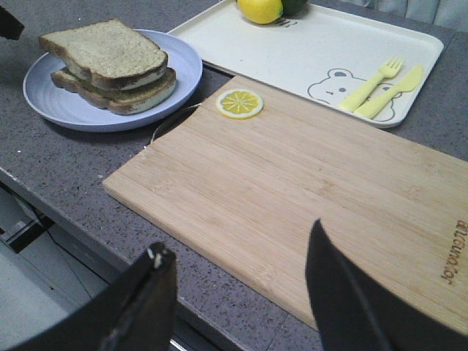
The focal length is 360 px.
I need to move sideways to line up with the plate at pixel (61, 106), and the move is 8.8 inches to the left.
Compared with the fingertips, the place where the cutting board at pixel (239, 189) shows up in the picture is higher.
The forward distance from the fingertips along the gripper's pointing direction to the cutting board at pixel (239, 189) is 8.8 inches.
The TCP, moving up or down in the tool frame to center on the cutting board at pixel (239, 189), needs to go 2.9 inches down.
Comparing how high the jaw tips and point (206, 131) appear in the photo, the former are lower.
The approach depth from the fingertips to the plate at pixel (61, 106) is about 14.2 inches.
